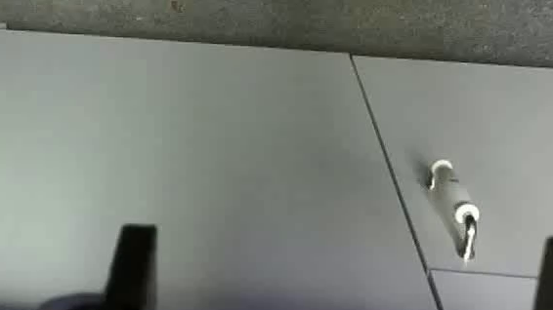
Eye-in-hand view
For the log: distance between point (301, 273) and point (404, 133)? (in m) ~0.323 m
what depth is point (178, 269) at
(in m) ~0.487 m
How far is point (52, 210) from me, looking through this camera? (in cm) ~54.7 cm
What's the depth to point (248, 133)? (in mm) ~740 mm
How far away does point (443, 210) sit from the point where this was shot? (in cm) ~61.8 cm
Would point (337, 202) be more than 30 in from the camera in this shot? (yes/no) no
